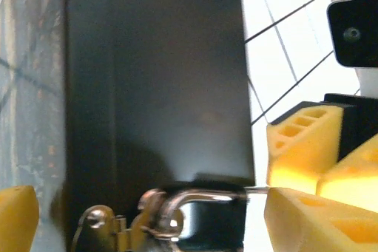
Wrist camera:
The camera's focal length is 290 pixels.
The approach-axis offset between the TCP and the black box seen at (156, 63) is 2.9 centimetres.
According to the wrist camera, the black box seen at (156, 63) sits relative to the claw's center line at 3.6 centimetres up.
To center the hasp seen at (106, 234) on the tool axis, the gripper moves 1.4 centimetres left and 0.4 centimetres down.
